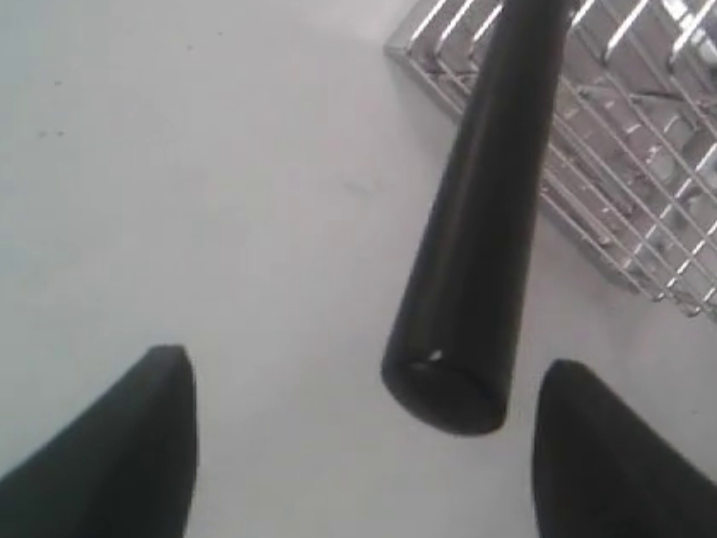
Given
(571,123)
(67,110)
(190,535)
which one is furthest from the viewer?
(571,123)

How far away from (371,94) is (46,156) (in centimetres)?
10.7

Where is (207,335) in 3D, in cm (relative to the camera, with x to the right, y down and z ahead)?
(-5.0, 2.2, 27.9)

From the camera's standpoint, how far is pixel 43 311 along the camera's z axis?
255 mm

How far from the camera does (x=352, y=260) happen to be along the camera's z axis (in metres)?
0.298

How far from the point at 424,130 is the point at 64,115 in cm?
12.1

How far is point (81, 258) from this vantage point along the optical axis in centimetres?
25.6

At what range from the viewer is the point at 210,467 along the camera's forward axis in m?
0.289

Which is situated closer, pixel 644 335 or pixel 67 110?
pixel 67 110

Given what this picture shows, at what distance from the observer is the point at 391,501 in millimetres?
326

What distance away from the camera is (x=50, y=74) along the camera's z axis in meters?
0.241

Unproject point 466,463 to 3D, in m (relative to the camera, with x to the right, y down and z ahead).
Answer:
(0.043, 0.078, 0.339)

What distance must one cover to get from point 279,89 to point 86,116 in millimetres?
61

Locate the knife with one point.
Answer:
[494, 171]

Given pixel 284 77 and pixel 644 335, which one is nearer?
pixel 284 77

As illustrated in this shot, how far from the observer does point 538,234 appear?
332mm

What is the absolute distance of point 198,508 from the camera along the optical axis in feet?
0.369

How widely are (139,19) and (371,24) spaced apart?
7.7cm
